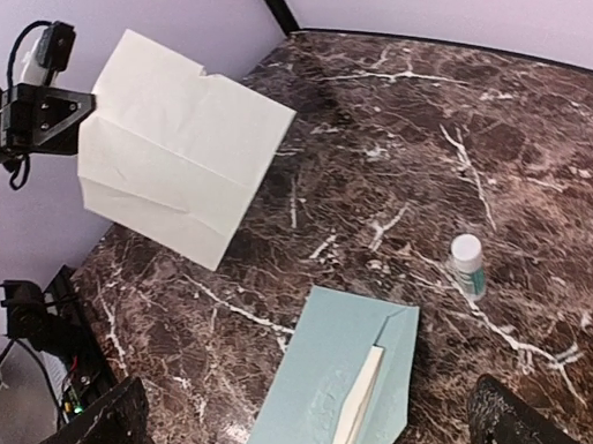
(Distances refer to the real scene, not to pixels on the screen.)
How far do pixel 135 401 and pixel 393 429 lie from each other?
0.257 metres

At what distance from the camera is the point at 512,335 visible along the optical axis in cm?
30.8

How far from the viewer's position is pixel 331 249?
1.481 feet

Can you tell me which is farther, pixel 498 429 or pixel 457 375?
pixel 457 375

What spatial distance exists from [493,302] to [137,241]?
0.542m

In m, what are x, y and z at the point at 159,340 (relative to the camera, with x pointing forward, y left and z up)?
(0.492, 0.182, -0.159)

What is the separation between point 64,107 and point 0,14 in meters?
0.354

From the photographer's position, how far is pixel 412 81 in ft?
1.785

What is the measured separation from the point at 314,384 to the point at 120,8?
68.1cm

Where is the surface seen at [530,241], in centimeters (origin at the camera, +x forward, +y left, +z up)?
(34.5, -23.1, -2.2)

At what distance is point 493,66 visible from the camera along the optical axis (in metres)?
0.486

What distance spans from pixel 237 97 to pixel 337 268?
0.211 m

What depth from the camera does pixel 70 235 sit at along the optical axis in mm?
696

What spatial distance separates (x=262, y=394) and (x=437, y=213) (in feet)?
0.885

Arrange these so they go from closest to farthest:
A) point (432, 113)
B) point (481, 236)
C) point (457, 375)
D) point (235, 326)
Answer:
point (457, 375) → point (481, 236) → point (235, 326) → point (432, 113)

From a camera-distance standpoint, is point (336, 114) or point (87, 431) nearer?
point (87, 431)

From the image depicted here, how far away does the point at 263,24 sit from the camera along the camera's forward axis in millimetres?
809

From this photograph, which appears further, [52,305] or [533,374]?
[52,305]

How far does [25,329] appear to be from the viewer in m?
0.458

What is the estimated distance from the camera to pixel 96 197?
15.48 inches

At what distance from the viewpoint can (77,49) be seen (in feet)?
1.895

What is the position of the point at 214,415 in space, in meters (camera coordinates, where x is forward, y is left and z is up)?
(0.399, 0.092, -0.216)

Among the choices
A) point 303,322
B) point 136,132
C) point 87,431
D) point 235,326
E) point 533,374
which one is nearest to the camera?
point 87,431
